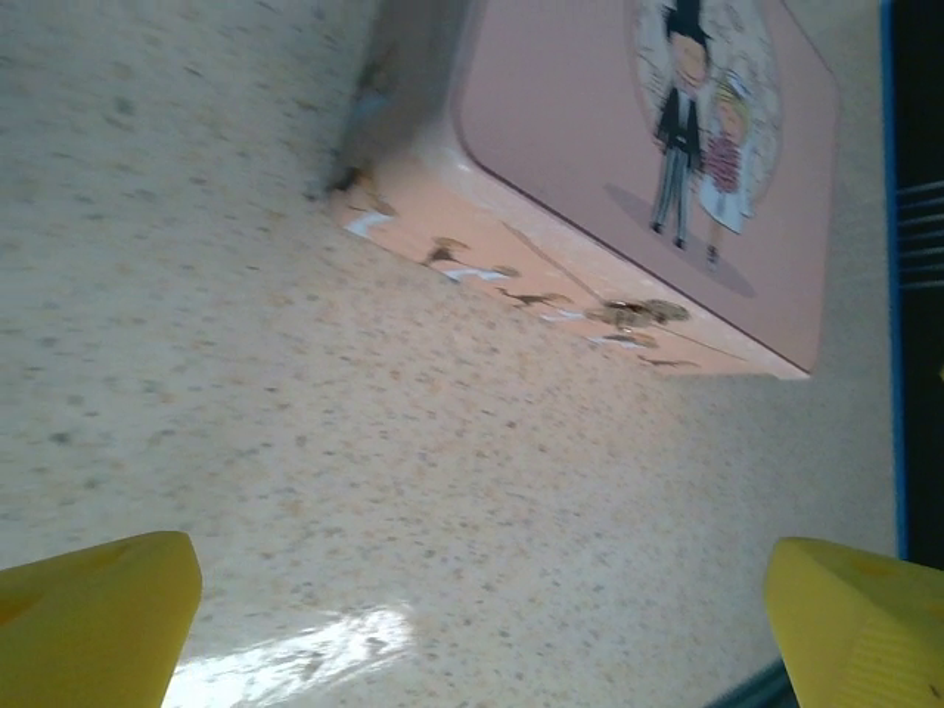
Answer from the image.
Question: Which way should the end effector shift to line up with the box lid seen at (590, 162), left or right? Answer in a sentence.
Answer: For alignment with the box lid seen at (590, 162), the direction of travel is right.

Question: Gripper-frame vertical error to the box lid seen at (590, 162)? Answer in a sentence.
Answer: The up/down offset of the box lid seen at (590, 162) from the tool axis, in the gripper's own frame, is 4.3 centimeters up.

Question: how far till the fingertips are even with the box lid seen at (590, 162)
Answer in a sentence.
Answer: The axial distance from the jaws to the box lid seen at (590, 162) is 12.9 centimeters.

